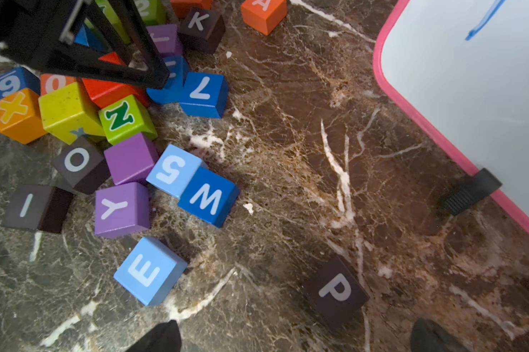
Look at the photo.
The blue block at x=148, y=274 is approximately 3.3 cm in width.
